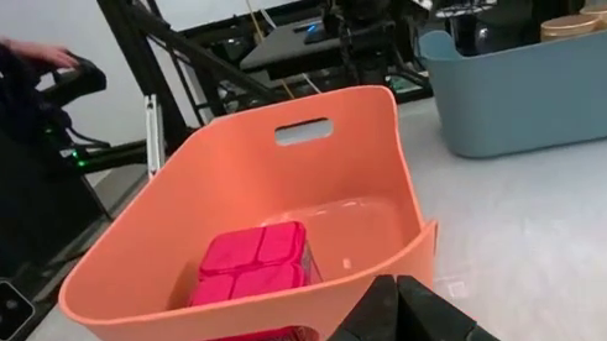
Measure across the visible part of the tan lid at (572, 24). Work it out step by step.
Physical size ~ 5.8 cm
Edge pixels: (541, 28), (595, 22)
Apparent size = sqrt((595 - 541)**2 + (28 - 22)**2) = 54 px
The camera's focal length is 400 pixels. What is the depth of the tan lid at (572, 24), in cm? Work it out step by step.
Distance from the camera = focal length * physical size / apparent size = 400 * 5.8 / 54 = 43.0 cm
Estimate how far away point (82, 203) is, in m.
2.302
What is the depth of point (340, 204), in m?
0.432
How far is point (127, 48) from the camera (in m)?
0.634
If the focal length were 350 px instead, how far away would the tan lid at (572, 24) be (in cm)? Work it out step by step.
Distance from the camera = focal length * physical size / apparent size = 350 * 5.8 / 54 = 37.6 cm
